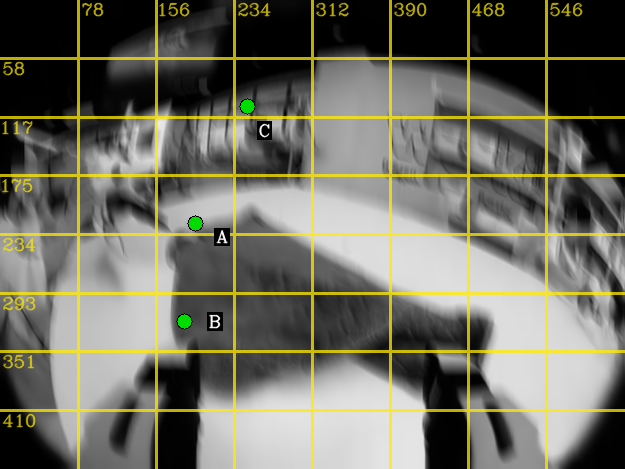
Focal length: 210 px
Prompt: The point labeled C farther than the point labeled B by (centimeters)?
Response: Around 359.1 centimetres

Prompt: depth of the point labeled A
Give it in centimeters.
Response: Around 49.2 centimetres

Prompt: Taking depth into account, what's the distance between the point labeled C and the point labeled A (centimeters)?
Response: Around 480.9 centimetres

